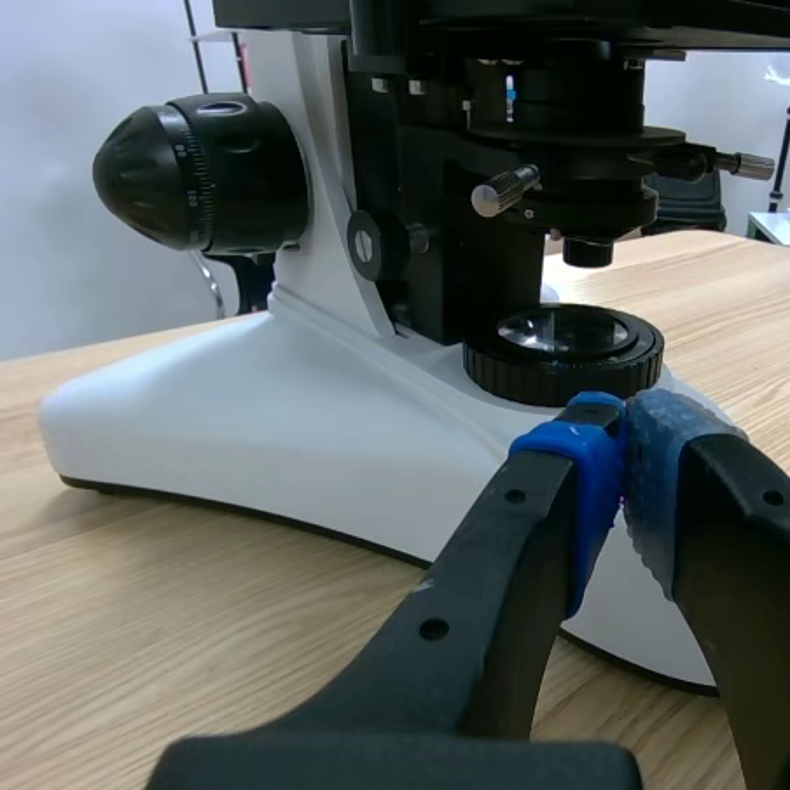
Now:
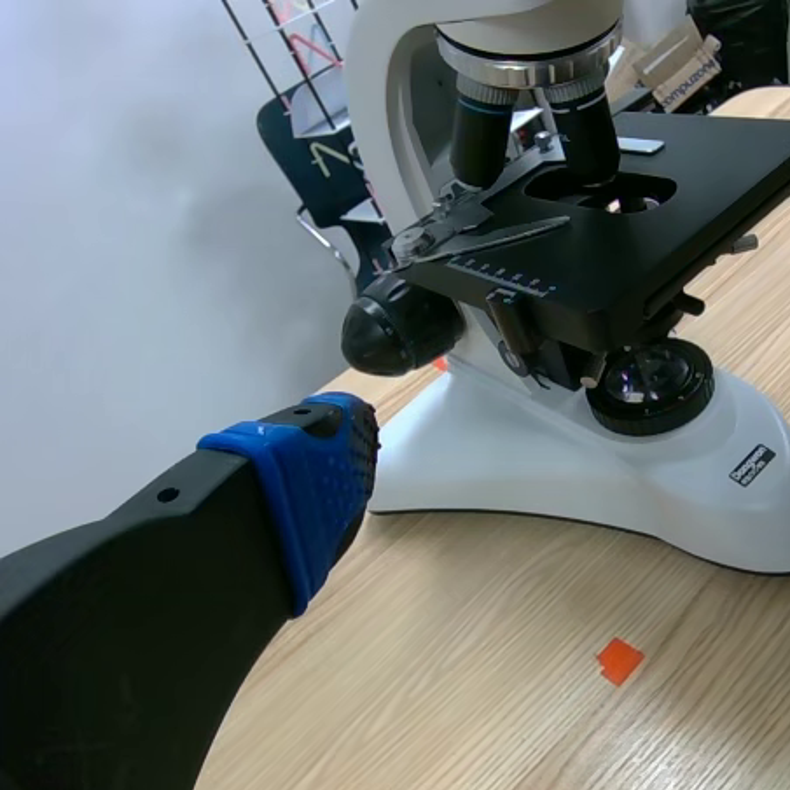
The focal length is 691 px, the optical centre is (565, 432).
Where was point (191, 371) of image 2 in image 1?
out of view
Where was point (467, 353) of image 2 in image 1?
[303, 279]
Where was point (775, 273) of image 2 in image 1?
[714, 360]
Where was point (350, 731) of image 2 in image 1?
out of view
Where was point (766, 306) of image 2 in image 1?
[703, 384]
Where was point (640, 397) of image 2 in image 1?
[546, 348]
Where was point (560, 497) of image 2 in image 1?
[374, 496]
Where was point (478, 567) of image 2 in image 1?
[199, 593]
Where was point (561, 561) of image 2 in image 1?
[344, 611]
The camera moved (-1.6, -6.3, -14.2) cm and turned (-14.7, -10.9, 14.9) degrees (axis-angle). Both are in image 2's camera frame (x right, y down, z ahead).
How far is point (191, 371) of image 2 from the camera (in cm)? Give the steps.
Same point in image 1: out of view, so can't triangulate
Depth ≈ 131.3 cm
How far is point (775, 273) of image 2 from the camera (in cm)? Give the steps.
Same point in image 1: (714, 360)
Lens distortion: small
Corrected for the turn = (714, 360) rotated by (14.7, 10.9, -14.9) degrees = (823, 102)
Parallax in y = 102 − 273 = -171 px
Pixels from centre = 102 − 432 = -330 px
Depth = (focal length × move down − pixels from centre × move ahead) ÷ parallax = (691 × (-6.3) − (-330) × (-14.2)) ÷ (-171) = (-4353.3 − 4686) ÷ (-171) = -9039.3 ÷ (-171) = 52.9 cm
